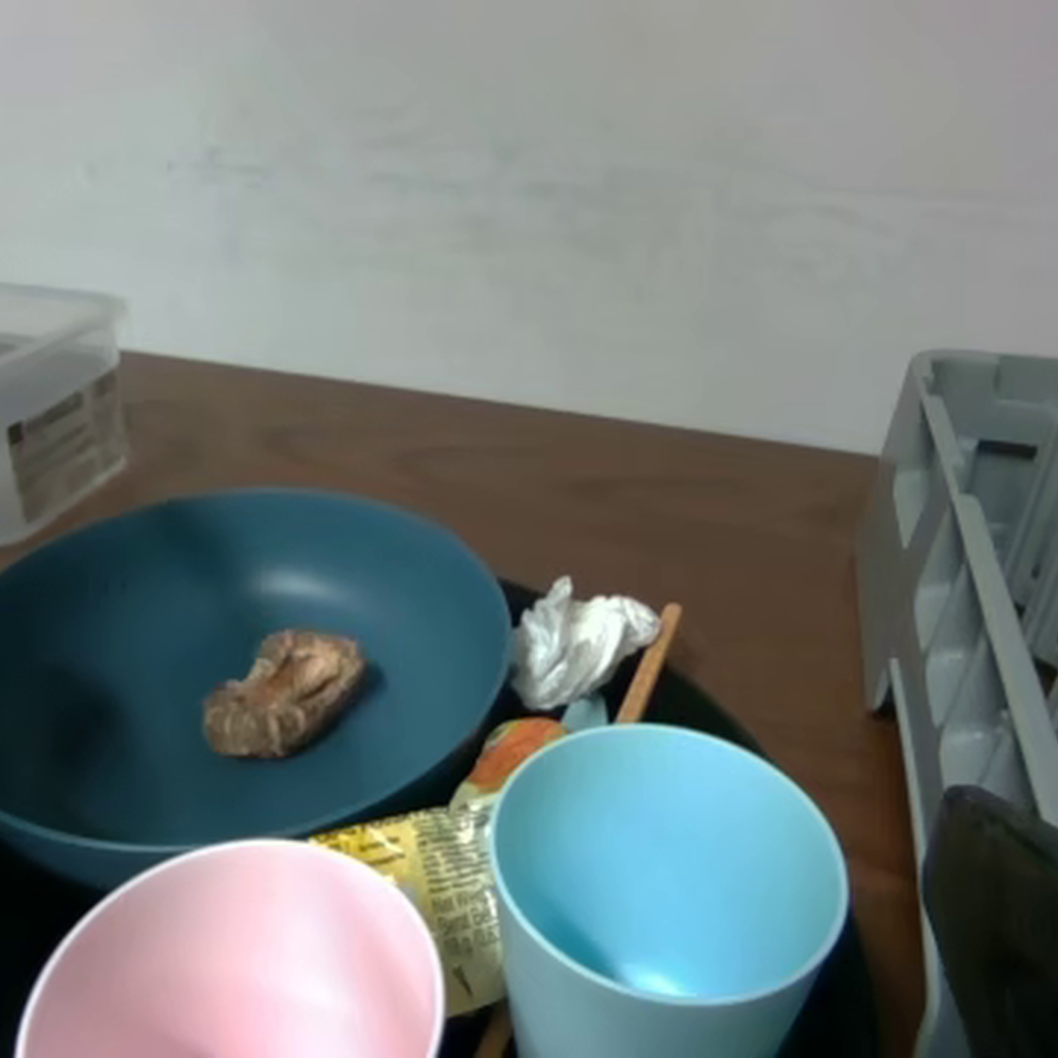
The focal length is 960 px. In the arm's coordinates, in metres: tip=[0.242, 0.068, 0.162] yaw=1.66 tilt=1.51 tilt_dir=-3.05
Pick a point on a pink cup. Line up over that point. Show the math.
Pink cup: pixel (257, 953)
Spot straight below the gripper: below the image
Gap right in the image ~ -0.045 m
Gap up in the image ~ 0.074 m
Image right, in the arm's axes = (cos(yaw), sin(yaw)) = (cos(1.66), sin(1.66)) = (-0.089, 0.996)
Image up, in the arm's axes = (-sin(yaw), cos(yaw)) = (-0.996, -0.089)
Move = gap right * image right + gap up * image up = -0.045 * (-0.089, 0.996) + 0.074 * (-0.996, -0.089) = (-0.070, -0.051) m
Target = tip + move = (0.242, 0.068) + (-0.070, -0.051) = (0.172, 0.017) m
Distance to move = sqrt((-0.070)**2 + (-0.051)**2) = 0.087 m
Lined up before moving (within 0.02 m)? 0.087 >= 0.02, so no
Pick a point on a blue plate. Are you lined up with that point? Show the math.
Blue plate: pixel (80, 659)
Spot straight below the gripper: below the image
Gap right in the image ~ -0.148 m
Gap up in the image ~ 0.239 m
Image right, in the arm's axes = (cos(yaw), sin(yaw)) = (cos(1.66), sin(1.66)) = (-0.089, 0.996)
Image up, in the arm's axes = (-sin(yaw), cos(yaw)) = (-0.996, -0.089)
Move = gap right * image right + gap up * image up = -0.148 * (-0.089, 0.996) + 0.239 * (-0.996, -0.089) = (-0.225, -0.169) m
Target = tip + move = (0.242, 0.068) + (-0.225, -0.169) = (0.017, -0.101) m
Distance to move = sqrt((-0.225)**2 + (-0.169)**2) = 0.281 m
Lined up (within 0.02 m)? 0.281 >= 0.02, so no
